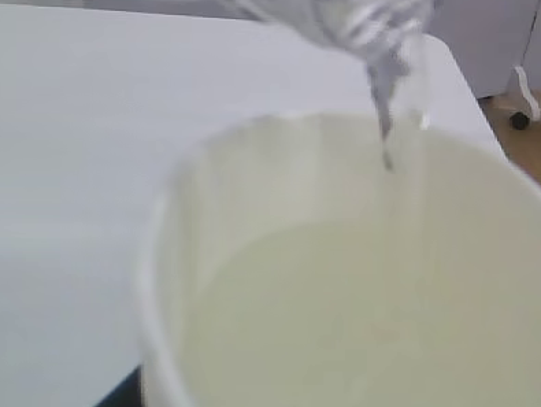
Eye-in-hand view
[request] Which one is more distant from the lens: pixel column 123, row 107 or pixel column 73, row 303?
[reply] pixel column 123, row 107
[request] Check if pixel column 452, row 60 is closer to camera than pixel column 80, row 156.
[reply] no
[request] Which is closer to where the photo was taken from, pixel column 88, row 156 or pixel column 462, row 117?
[reply] pixel column 88, row 156
[request] Could you estimate how far pixel column 278, row 85 is from the camera? Don't use digits.
[reply] four hundred fifty-four millimetres
[request] How far is pixel column 462, row 117 from pixel column 73, row 303? Don't use digits.
[reply] two hundred sixty-nine millimetres
